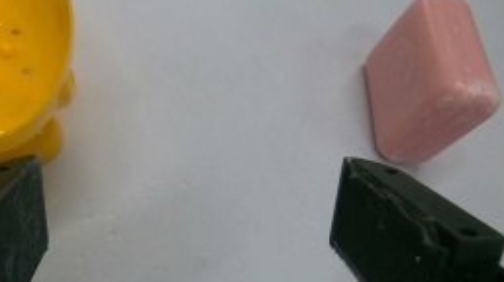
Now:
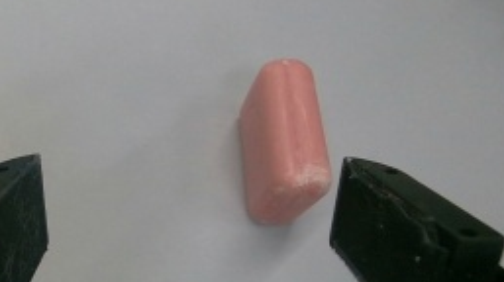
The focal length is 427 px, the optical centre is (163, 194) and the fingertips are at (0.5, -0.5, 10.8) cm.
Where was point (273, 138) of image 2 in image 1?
[435, 54]
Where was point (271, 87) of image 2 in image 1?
[428, 13]
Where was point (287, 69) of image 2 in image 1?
[446, 0]
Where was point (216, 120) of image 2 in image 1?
[339, 63]
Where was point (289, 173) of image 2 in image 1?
[457, 82]
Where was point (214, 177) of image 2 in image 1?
[338, 110]
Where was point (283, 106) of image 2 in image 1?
[443, 27]
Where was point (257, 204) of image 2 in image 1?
[395, 132]
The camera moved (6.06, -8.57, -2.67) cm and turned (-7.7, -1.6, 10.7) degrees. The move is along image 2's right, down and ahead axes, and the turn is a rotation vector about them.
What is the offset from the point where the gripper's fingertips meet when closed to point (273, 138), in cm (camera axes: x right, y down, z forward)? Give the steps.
Same point in image 1: (435, 54)
Lens distortion: small
With the camera's turn undone = (435, 54) rotated by (7.7, 1.6, -10.7) degrees = (431, -71)
Parallax in y = -71 − 138 = -209 px
Pixels from centre = -71 − 194 = -265 px
Depth = (focal length × move down − pixels from centre × move ahead) / parallax = (427 × (-8.57) − (-265) × (-2.67)) / (-209) = (-3659.39 − 707.55) / (-209) = -4366.94 / (-209) = 20.9 cm
Right of the camera = (x − centre x) × depth / focal length = (273 − 163) × 20.9 / 427 = 5.4 cm
Down from the camera = (y − centre y) × depth / focal length = (138 − 194) × 20.9 / 427 = -2.7 cm
Offset = (right, down, depth) − fingertips = (5.4, -2.7, 20.9) − (0.5, -0.5, 10.8) = (4.9, -2.2, 10.1) cm
Between the fingers? no
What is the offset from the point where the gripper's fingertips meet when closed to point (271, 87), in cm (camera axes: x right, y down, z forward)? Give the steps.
Same point in image 1: (428, 13)
Lens distortion: small
With the camera's turn undone = (428, 13) rotated by (7.7, 1.6, -10.7) degrees = (419, -117)
Parallax in y = -117 − 87 = -204 px
Pixels from centre = -117 − 194 = -311 px
Depth = (focal length × move down − pixels from centre × move ahead) / parallax = (427 × (-8.57) − (-311) × (-2.67)) / (-204) = (-3659.39 − 830.37) / (-204) = -4489.76 / (-204) = 22.0 cm
Right of the camera = (x − centre x) × depth / focal length = (271 − 163) × 22.0 / 427 = 5.6 cm
Down from the camera = (y − centre y) × depth / focal length = (87 − 194) × 22.0 / 427 = -5.5 cm
Offset = (right, down, depth) − fingertips = (5.6, -5.5, 22.0) − (0.5, -0.5, 10.8) = (5.1, -5.0, 11.2) cm
Between the fingers? no
